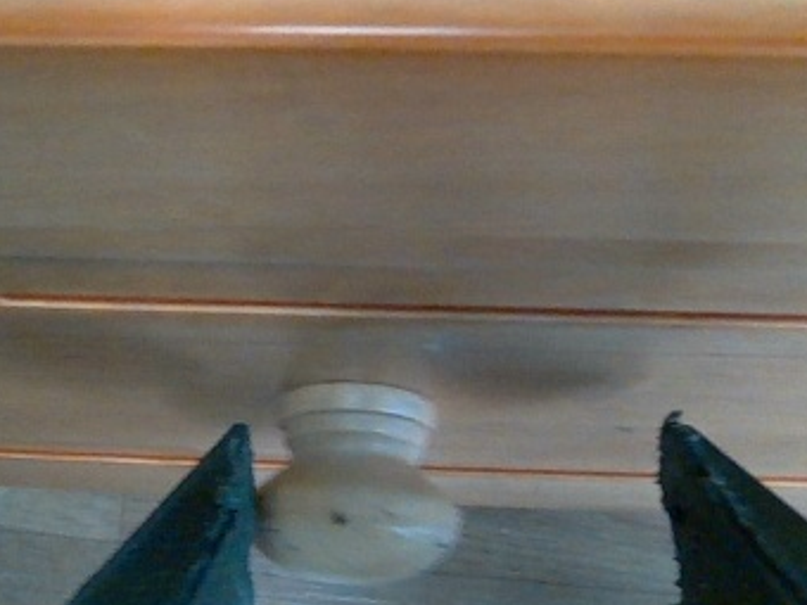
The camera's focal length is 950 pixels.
Judging by the image, how wide do you think the round knob @ 357,480 is?
=> 1.7 cm
